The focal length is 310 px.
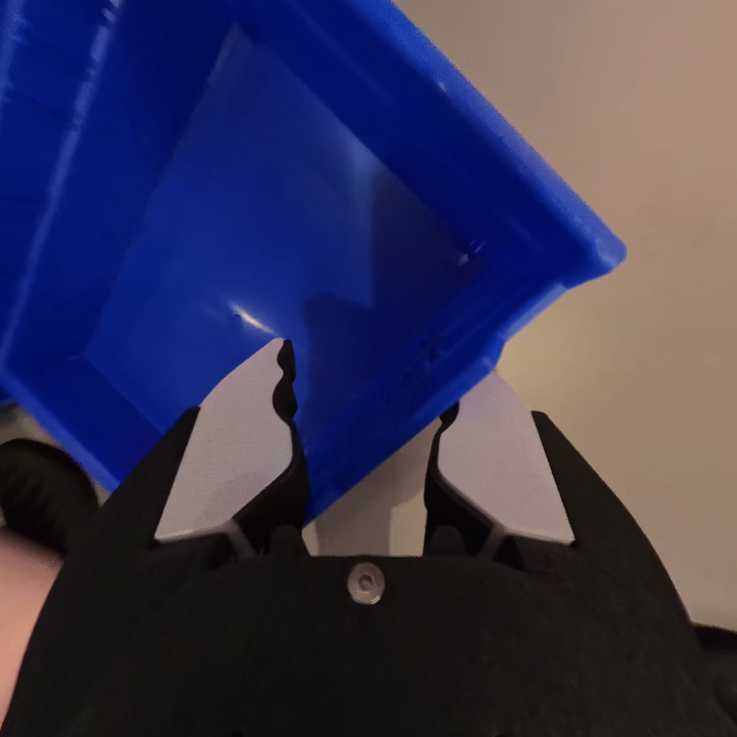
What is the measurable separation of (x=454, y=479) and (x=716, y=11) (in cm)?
20.4

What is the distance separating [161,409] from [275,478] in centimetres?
23.7

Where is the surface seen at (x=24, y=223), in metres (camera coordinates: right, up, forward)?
(-0.181, 0.076, 0.163)

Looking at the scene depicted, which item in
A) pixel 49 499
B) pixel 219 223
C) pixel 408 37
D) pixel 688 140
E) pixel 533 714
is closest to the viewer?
pixel 533 714

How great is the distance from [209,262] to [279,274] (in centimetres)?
5.1

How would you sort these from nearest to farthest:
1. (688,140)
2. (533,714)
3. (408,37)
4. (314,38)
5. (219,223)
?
(533,714), (408,37), (314,38), (688,140), (219,223)

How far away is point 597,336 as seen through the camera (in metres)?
0.159

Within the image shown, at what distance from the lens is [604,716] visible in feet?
0.123

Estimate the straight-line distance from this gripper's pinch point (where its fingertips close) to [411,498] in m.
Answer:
0.128

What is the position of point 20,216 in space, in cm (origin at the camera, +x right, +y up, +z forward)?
(-17.9, 7.8, 16.0)

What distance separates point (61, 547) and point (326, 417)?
340 mm

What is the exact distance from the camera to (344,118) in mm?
156

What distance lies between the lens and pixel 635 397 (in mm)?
162

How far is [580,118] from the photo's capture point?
0.138 metres

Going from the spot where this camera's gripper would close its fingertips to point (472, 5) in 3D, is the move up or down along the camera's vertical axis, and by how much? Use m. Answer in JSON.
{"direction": "up", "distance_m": 0.151}

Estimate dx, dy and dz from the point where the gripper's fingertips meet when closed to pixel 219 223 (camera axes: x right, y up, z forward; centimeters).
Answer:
(-9.4, 8.2, 5.3)

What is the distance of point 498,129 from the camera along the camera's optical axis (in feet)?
0.221

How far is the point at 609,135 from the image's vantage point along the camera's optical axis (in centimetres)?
13.7

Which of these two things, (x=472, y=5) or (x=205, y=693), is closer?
(x=205, y=693)

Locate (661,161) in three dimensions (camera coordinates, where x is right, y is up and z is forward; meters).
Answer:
(0.127, 0.090, 0.134)

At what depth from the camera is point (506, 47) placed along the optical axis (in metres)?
0.138

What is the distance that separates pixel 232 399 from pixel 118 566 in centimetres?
4.5

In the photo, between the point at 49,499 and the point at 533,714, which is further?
the point at 49,499

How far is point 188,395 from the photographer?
0.241 metres

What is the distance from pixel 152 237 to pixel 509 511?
0.258m

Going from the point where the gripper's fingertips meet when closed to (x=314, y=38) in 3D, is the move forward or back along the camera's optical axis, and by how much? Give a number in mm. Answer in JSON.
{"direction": "back", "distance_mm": 36}

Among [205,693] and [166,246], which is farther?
[166,246]
